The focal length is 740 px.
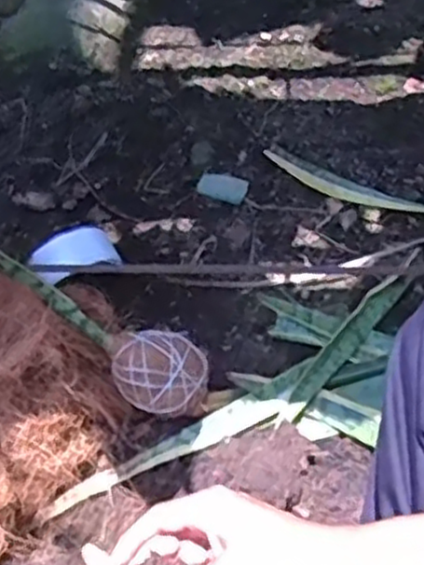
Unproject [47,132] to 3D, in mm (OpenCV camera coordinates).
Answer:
(-205, -187, 915)

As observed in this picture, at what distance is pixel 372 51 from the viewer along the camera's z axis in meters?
0.95

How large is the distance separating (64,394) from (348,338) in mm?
261

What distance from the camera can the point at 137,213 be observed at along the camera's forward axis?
2.722 ft

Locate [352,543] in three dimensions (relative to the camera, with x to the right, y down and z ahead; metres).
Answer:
(0.079, 0.144, 0.436)

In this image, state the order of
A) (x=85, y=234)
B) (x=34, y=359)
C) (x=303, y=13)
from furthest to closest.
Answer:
1. (x=303, y=13)
2. (x=85, y=234)
3. (x=34, y=359)

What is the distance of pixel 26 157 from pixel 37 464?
419 mm

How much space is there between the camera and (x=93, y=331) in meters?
0.64

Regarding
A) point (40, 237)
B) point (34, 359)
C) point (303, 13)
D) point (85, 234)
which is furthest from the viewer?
point (303, 13)

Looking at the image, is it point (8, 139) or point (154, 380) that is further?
point (8, 139)

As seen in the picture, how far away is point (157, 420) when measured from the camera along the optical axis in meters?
0.69

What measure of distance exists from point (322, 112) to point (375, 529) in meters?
0.58

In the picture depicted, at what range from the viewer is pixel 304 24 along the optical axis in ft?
3.26

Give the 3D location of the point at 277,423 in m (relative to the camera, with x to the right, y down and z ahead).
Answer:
(0.057, 0.122, 0.670)

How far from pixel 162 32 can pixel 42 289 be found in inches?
21.08

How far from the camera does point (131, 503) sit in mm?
635

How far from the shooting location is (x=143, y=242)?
0.81 meters

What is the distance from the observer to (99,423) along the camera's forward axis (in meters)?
0.64

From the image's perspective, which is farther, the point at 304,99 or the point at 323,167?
the point at 304,99

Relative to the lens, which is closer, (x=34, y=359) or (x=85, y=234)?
(x=34, y=359)

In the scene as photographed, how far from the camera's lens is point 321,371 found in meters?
0.68

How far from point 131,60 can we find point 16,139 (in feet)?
0.65

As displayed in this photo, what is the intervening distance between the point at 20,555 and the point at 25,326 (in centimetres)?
17.6
